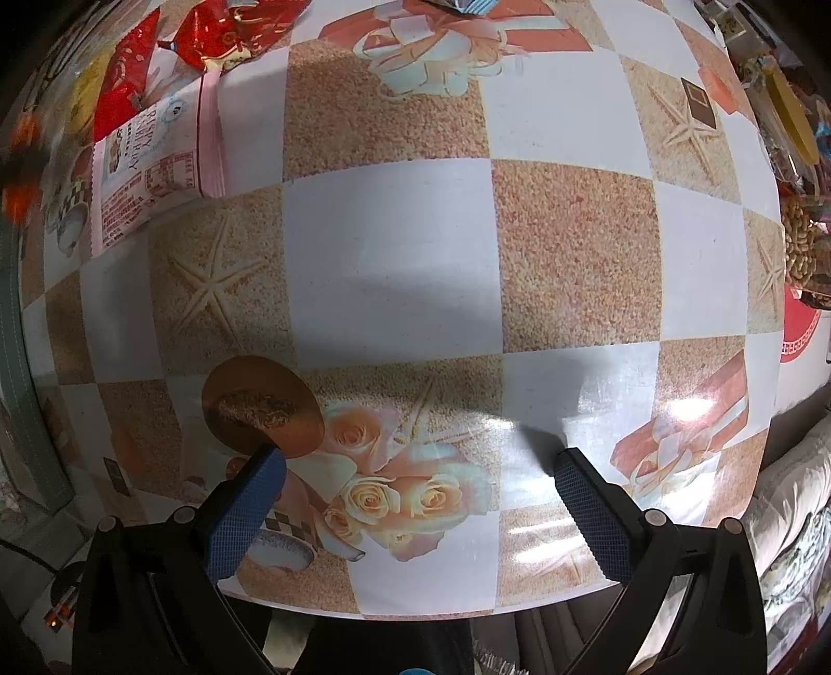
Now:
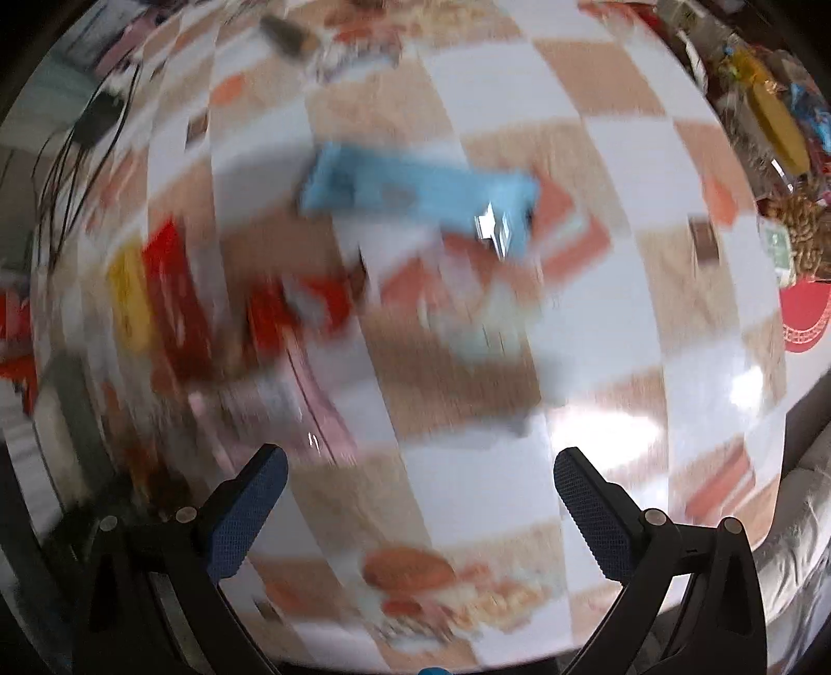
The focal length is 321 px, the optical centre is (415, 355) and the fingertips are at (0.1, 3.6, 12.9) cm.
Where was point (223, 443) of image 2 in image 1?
[102, 183]
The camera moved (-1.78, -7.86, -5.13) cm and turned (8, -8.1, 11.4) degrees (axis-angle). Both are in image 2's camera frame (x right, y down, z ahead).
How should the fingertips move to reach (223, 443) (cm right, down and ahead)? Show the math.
In image 1: (102, 183)
Lens distortion: too large to triangulate
Depth by eye ≈ 13.6 cm
Right of the camera ≈ -9.7 cm
Down from the camera ≈ 4.4 cm
From the fingertips = (right, down, depth) - fingertips = (-9.7, 4.4, 13.6) - (0.1, 3.6, 12.9) = (-9.8, 0.8, 0.7) cm
Would closing now pinch that exact spot? no
